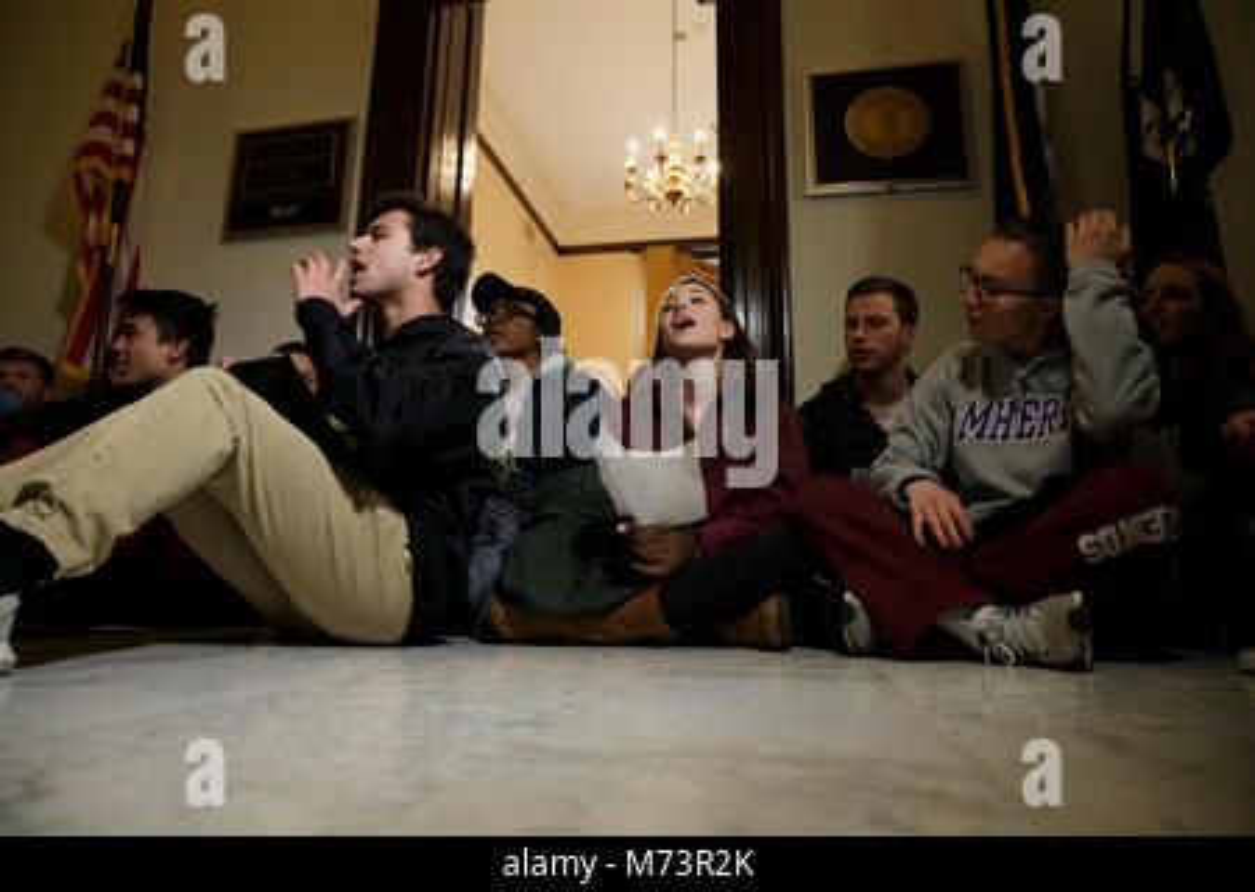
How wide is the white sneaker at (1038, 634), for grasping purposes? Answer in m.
0.11m
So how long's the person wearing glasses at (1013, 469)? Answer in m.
0.91m
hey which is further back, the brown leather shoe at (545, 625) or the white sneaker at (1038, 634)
the brown leather shoe
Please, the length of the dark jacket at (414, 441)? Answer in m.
0.71m
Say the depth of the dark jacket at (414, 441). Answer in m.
1.51m
